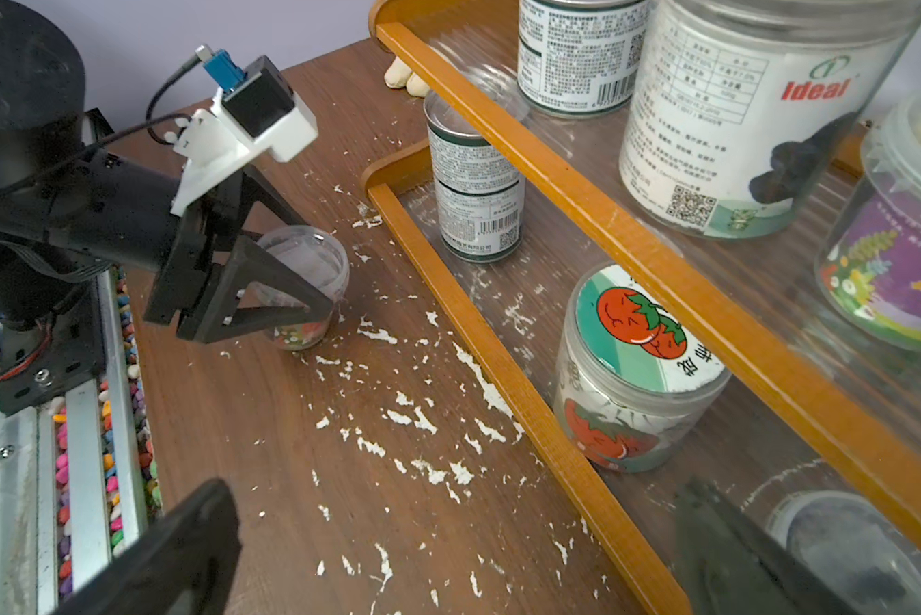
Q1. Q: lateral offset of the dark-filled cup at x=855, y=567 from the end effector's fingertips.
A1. 166 millimeters right

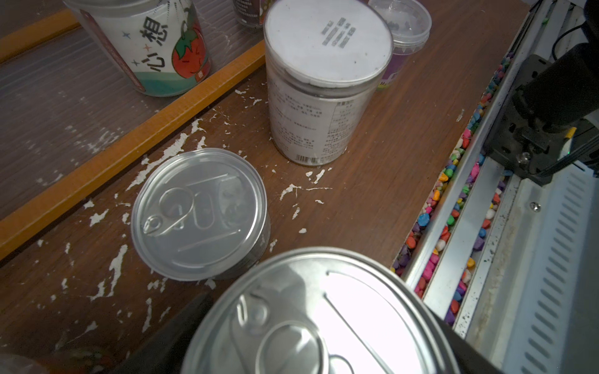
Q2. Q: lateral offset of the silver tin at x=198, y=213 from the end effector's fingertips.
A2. 61 millimeters left

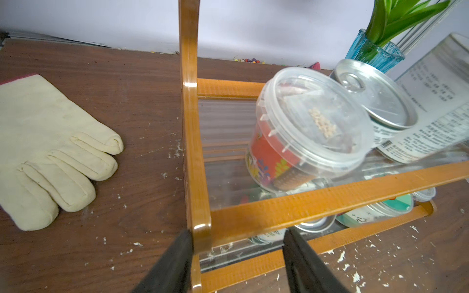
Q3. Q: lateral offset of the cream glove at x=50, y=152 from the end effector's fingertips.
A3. 260 millimeters left

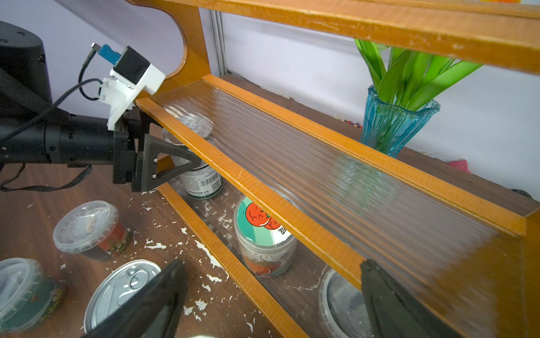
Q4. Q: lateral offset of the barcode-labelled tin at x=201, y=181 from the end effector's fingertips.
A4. 117 millimeters left

